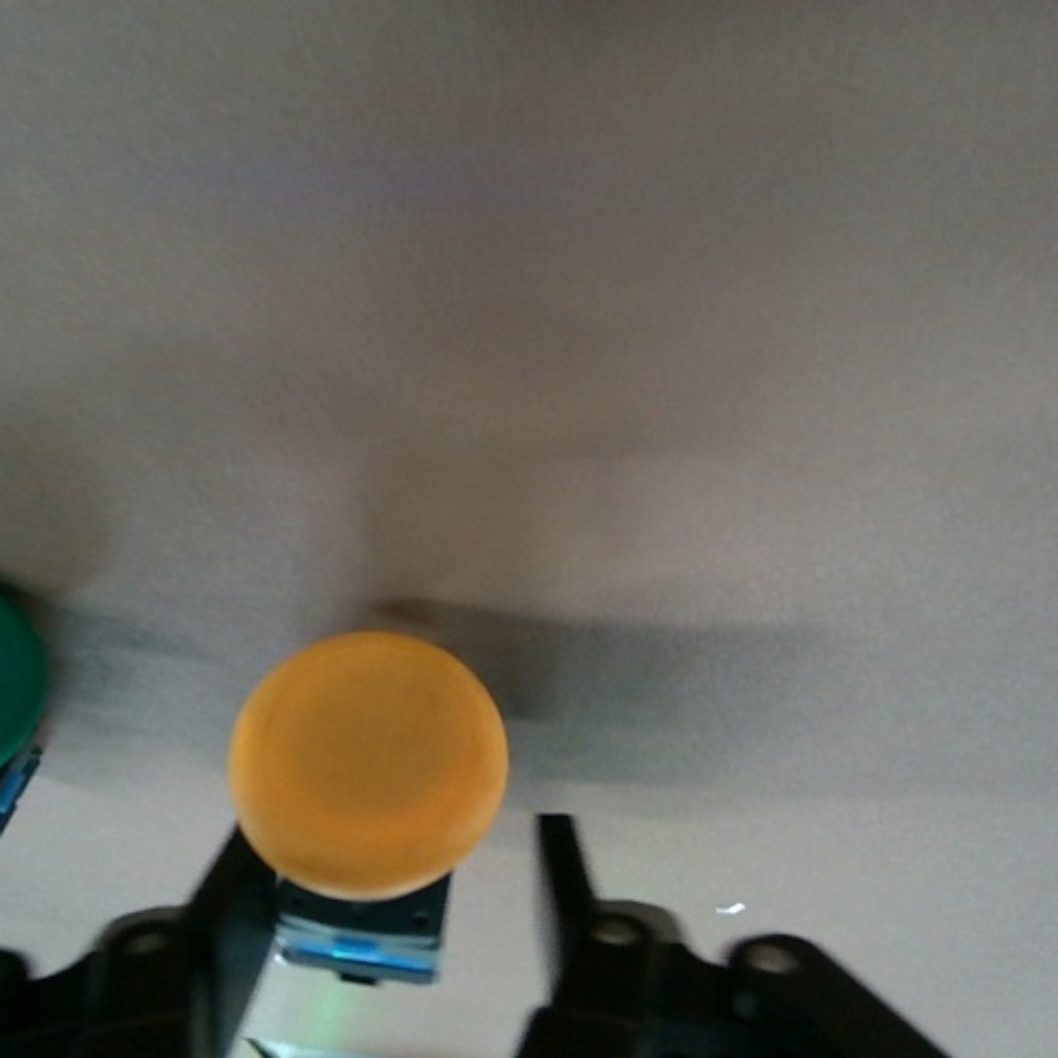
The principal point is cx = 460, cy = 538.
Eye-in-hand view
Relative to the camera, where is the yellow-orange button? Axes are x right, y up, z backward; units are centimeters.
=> (-1.2, -2.9, -11.2)
